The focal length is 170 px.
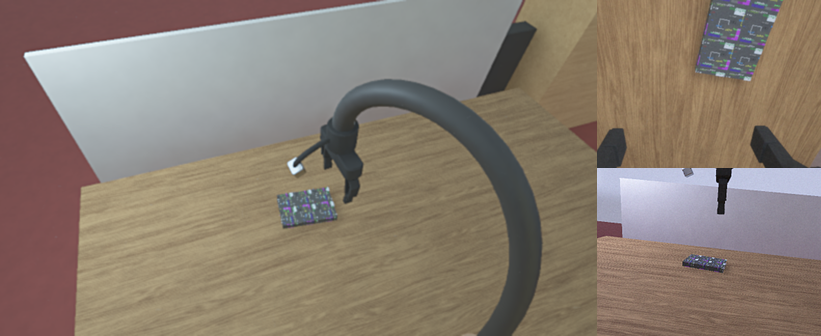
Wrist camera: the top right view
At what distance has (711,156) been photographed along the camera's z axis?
50.9 cm

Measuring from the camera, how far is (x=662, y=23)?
0.311 m

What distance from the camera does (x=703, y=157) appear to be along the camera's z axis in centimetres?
50.6

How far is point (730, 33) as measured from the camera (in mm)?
322

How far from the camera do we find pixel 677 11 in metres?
0.306

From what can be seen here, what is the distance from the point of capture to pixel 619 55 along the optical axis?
1.063 feet

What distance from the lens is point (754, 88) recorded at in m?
0.416

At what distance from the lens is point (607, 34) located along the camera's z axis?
0.301 meters
